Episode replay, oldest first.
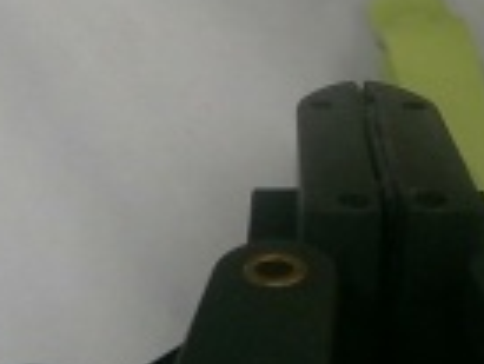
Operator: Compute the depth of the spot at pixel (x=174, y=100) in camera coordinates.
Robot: 13 cm.
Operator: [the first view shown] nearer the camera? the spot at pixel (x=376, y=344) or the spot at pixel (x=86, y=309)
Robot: The spot at pixel (x=376, y=344).
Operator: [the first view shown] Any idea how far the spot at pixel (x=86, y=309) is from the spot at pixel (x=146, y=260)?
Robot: 1 cm.
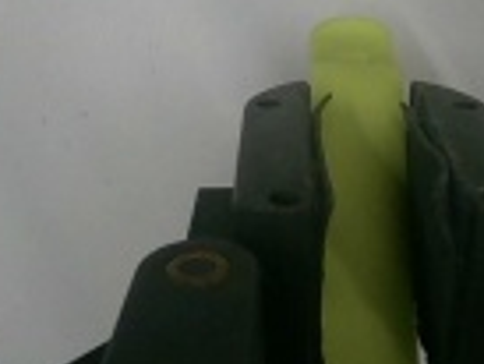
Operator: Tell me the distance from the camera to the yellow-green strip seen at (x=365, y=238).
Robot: 9 cm.
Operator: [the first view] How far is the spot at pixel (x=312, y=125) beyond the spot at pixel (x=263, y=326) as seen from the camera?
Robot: 3 cm.
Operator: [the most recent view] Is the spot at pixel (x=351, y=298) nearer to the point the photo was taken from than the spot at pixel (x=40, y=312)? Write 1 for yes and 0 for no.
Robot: 1
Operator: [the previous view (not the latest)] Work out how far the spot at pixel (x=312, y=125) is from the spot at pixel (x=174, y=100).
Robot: 4 cm.
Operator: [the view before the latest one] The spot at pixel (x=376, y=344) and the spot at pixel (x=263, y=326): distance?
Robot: 2 cm.
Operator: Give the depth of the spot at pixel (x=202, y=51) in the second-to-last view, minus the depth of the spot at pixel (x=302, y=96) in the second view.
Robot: 3 cm.
